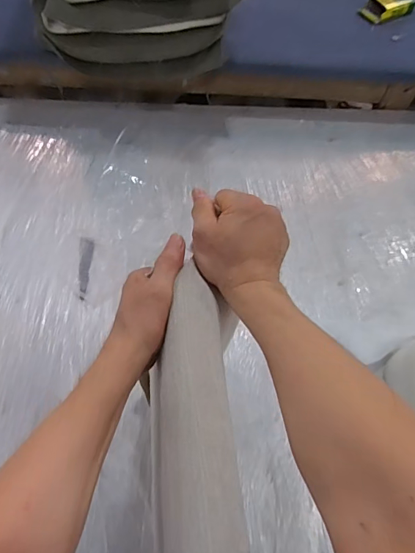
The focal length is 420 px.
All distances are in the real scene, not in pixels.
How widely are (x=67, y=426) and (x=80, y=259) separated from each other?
0.63 meters

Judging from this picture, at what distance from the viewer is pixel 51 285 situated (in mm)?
880

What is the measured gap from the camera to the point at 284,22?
1168mm

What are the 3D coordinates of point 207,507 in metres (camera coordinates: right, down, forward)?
(-0.001, 0.173, 0.304)

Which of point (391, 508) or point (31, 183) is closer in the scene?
point (391, 508)

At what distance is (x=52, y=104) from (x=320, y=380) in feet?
3.88

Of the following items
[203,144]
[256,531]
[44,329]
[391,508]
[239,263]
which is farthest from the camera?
[203,144]

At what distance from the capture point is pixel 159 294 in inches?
15.75

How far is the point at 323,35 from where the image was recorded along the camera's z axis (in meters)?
1.18

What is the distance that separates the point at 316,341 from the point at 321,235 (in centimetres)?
71.7

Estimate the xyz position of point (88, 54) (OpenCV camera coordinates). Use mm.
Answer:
(-285, -524, 1006)

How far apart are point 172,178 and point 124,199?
0.461 ft

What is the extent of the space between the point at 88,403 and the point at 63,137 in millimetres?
944

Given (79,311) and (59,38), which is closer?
(79,311)

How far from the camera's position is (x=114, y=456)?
71.8 cm

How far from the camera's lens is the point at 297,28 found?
1167mm

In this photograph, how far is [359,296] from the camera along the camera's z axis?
3.090 feet

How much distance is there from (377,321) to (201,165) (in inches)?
22.39

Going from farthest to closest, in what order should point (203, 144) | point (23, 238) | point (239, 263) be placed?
point (203, 144) > point (23, 238) > point (239, 263)

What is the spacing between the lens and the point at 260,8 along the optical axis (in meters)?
1.20

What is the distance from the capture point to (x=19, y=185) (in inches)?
40.18

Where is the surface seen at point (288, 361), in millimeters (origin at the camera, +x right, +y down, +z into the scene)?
(64, 70, 341)

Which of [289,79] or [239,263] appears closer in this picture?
[239,263]
